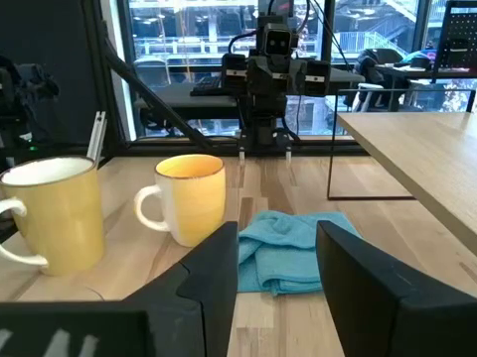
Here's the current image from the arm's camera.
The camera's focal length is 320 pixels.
Operator: Measure the sideways offset of the handle at (x=11, y=203) from the jaws.
Robot: Looks like 24.3 centimeters to the left.
Operator: Depth reading at the handle at (x=11, y=203)?
Robot: Around 31.1 centimeters.
Operator: Tell me whether the cream mug at (x=190, y=187) sits left of the fingers. True or false?
Robot: True
Operator: Please estimate how far the cream mug at (x=190, y=187) lies ahead of the gripper tips along its pointing axis.
Robot: The cream mug at (x=190, y=187): 24.7 centimeters.
